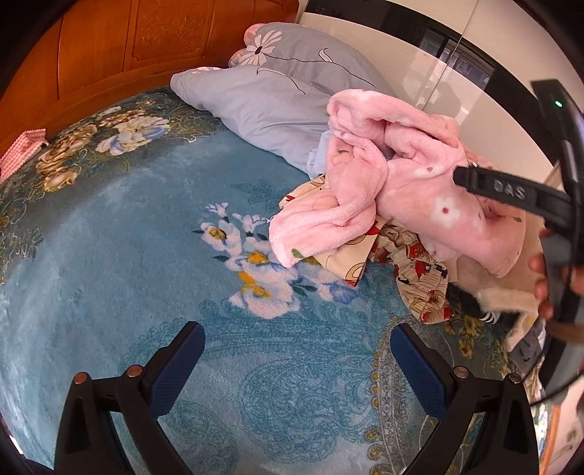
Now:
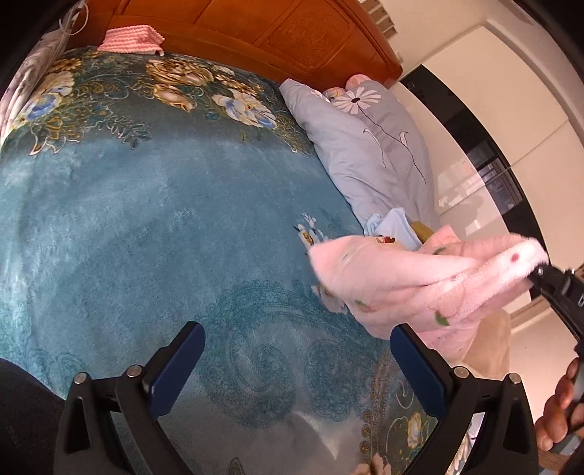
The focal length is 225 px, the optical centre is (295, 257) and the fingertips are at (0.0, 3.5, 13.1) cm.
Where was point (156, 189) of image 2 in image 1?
[53, 285]
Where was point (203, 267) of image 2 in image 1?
[101, 340]
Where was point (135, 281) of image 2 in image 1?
[62, 379]
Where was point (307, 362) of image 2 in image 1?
[243, 404]
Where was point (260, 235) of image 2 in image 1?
[150, 269]
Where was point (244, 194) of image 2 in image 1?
[126, 232]
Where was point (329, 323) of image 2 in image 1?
[268, 337]
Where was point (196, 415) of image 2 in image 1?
out of view
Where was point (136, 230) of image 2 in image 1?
[50, 334]
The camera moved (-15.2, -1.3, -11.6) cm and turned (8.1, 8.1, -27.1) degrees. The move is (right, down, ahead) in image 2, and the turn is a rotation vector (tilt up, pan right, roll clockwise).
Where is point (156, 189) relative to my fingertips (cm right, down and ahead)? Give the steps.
In image 1: (53, 285)
Lens distortion: too large to triangulate
Depth by eye ≈ 23.6 cm
Right of the camera ≈ -17.5 cm
Down from the camera ≈ -8.6 cm
From the fingertips = (right, down, depth) - fingertips = (-17.5, -8.6, 23.6) - (0.0, 3.5, 13.1) = (-17.5, -12.1, 10.5) cm
If I closed now, would that point be between the fingertips? no
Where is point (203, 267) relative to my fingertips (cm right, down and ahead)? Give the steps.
In image 1: (101, 340)
Lens distortion: too large to triangulate
Depth by eye ≈ 23.9 cm
Right of the camera ≈ -10.3 cm
Down from the camera ≈ 1.2 cm
From the fingertips = (right, down, depth) - fingertips = (-10.3, 1.2, 23.9) - (0.0, 3.5, 13.1) = (-10.3, -2.3, 10.8) cm
If I closed now, would that point be between the fingertips? no
